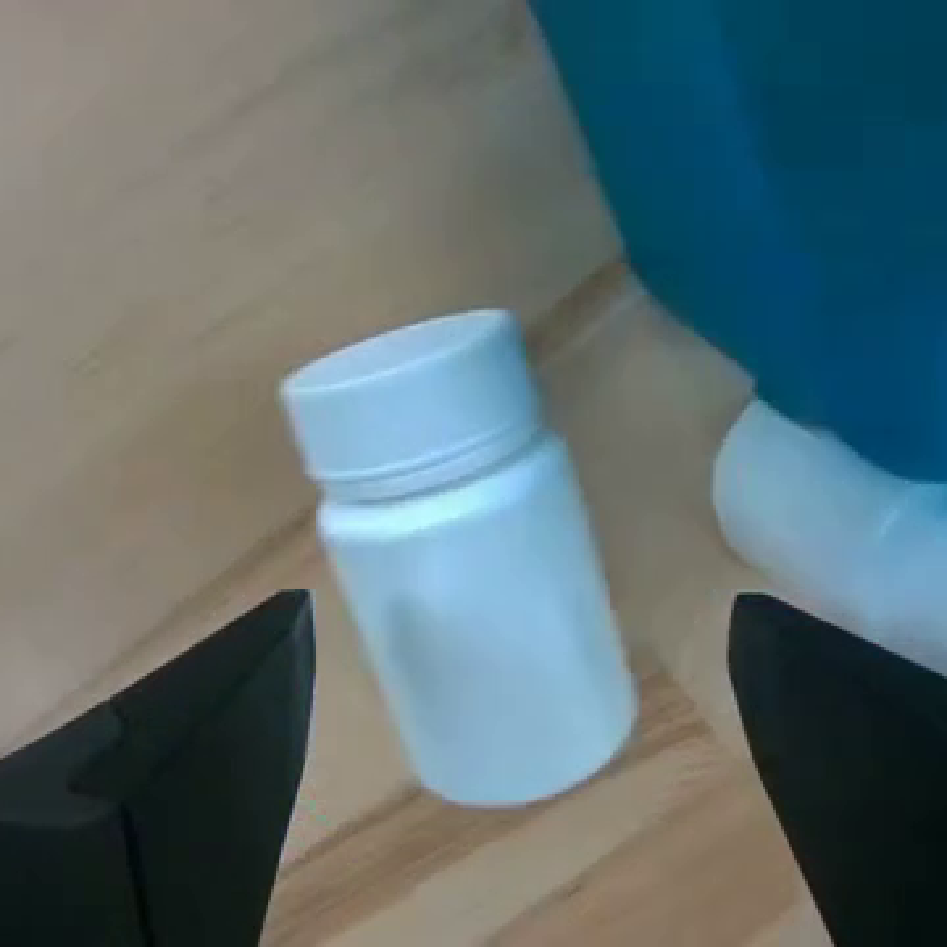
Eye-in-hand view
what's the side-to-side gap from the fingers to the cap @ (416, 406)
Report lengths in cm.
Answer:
Left 1.4 cm
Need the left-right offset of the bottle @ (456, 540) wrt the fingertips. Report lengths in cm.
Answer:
Left 0.9 cm
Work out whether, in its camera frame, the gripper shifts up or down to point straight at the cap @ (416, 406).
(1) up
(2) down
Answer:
(1)
